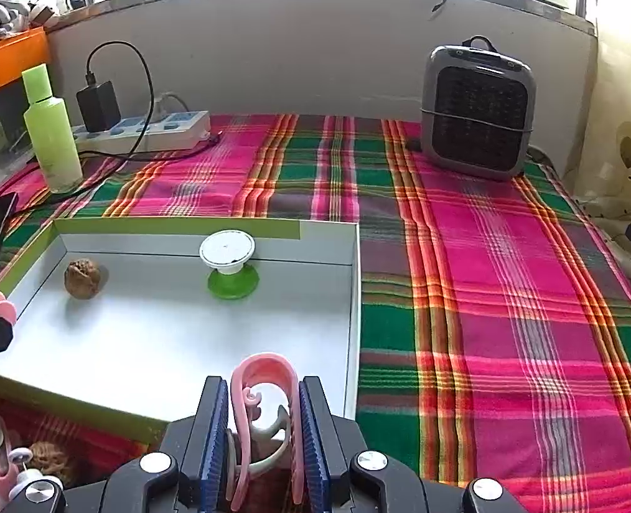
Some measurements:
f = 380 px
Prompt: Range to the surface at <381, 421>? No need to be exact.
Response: Approximately 0.18 m.

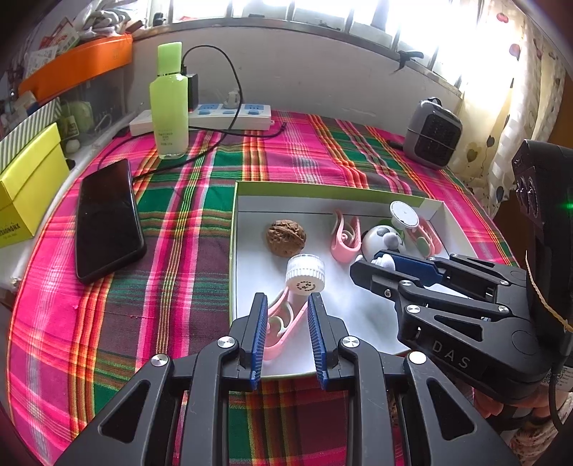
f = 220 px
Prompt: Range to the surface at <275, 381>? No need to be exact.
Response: Approximately 0.12 m.

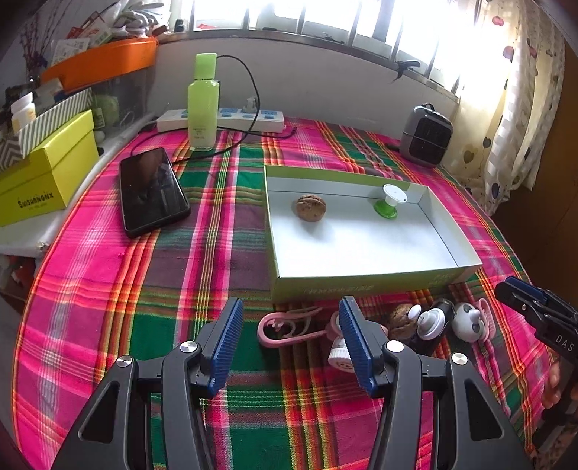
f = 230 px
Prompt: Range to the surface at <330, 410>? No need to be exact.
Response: Approximately 0.12 m.

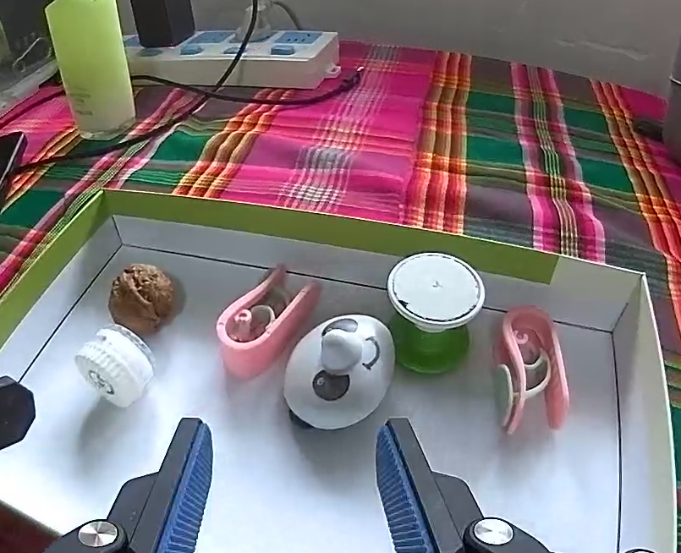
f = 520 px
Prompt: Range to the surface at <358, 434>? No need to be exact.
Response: Approximately 0.17 m.

